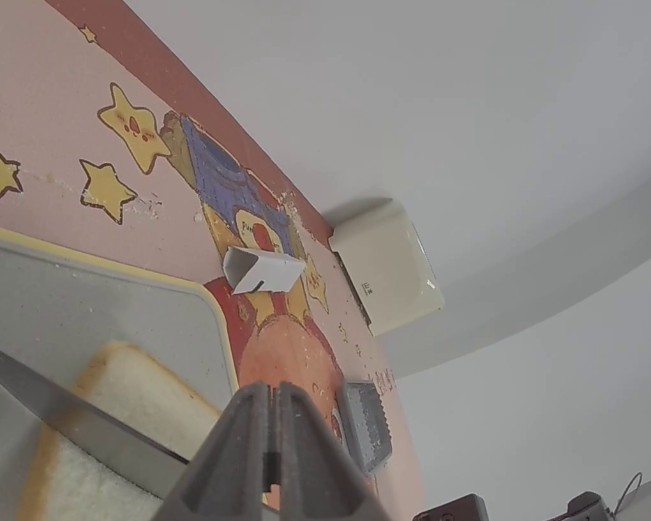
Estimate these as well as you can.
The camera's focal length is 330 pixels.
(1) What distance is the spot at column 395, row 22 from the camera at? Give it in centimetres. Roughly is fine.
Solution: Approx. 35 cm.
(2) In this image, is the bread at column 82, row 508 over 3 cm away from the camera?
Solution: Yep.
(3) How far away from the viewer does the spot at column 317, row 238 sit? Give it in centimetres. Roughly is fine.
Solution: Approx. 58 cm.
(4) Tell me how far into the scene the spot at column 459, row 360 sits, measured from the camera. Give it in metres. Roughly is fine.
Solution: Approx. 1.36 m.
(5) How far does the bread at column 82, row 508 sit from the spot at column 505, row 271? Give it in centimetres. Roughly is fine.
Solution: Approx. 152 cm.
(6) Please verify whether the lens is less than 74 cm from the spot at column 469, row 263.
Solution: Nope.
